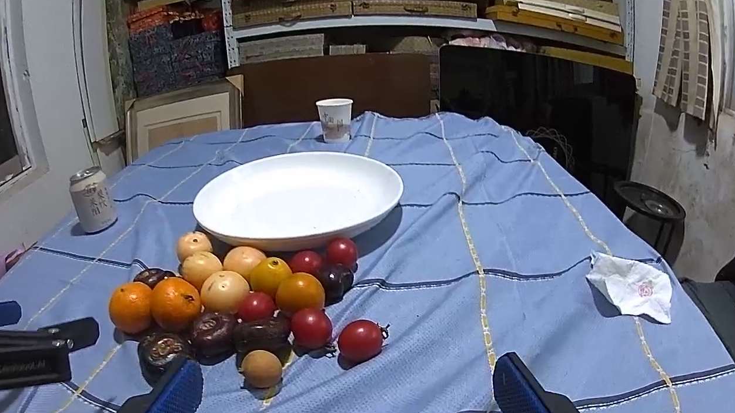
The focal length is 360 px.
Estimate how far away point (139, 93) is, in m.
1.55
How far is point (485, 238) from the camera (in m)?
0.38
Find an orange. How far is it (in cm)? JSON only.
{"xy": [130, 302], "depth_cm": 26.3}
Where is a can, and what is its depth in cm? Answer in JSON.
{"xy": [90, 196], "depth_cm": 42.3}
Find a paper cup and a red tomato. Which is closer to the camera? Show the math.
Paper cup: pixel (333, 111), depth ≈ 66.7 cm
Red tomato: pixel (313, 328), depth ≈ 25.5 cm
Comparison: 25.5 < 66.7
Answer: red tomato
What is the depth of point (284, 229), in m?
0.41
